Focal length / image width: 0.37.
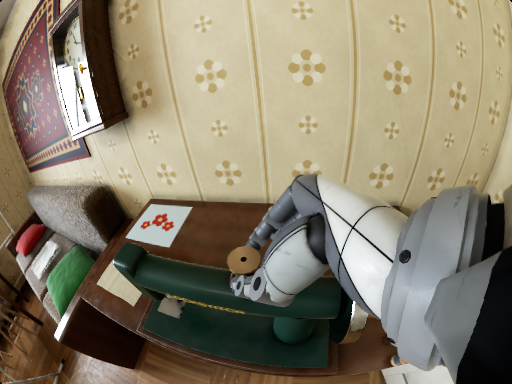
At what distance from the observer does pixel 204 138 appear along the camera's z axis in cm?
57.5

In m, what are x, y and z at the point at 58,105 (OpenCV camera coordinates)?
(-1.021, -0.447, 0.534)

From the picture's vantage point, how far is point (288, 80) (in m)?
0.433

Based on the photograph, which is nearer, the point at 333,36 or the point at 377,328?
the point at 377,328

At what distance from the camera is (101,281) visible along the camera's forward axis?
431mm

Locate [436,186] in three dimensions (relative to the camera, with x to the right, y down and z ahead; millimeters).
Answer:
(691, -21, 504)

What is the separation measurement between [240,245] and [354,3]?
0.740 metres

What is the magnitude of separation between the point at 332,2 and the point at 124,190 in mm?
1093

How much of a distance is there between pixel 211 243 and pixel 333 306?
0.440 meters

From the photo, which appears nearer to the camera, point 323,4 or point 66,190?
point 323,4

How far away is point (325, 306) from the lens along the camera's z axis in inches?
6.92

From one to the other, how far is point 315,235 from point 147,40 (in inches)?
26.59

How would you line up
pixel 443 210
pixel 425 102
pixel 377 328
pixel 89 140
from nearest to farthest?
1. pixel 443 210
2. pixel 377 328
3. pixel 425 102
4. pixel 89 140

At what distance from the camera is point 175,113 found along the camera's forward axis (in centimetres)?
53.5

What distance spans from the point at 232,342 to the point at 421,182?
2.472 feet

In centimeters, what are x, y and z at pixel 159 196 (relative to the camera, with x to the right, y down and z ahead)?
(-42.5, 2.0, 77.3)

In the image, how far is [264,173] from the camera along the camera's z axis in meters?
0.616

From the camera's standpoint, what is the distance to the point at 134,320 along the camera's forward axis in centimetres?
34.5

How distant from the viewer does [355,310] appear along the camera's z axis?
14.0 cm

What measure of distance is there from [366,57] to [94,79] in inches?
30.96

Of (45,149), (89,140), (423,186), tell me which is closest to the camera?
(423,186)

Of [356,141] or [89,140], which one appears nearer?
[356,141]

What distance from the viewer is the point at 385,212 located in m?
0.061
